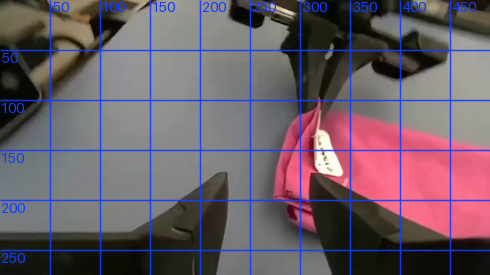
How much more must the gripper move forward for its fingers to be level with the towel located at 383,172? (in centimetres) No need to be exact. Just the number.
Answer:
7
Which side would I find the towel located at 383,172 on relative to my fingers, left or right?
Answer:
right
